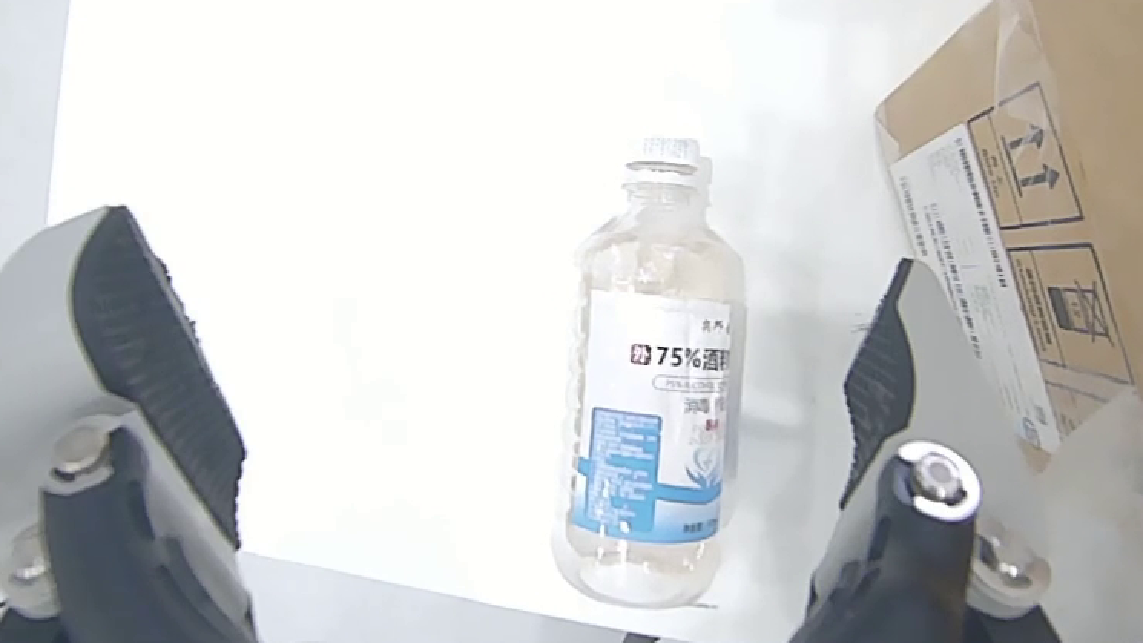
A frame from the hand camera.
Tell me how wide the blue-and-white label is. Use centimetres.
5.3
How far back from the lens is the blue-and-white label? Use centimetres.
26.9
Please, the length of the blue-and-white label? Use centimetres.
8.8
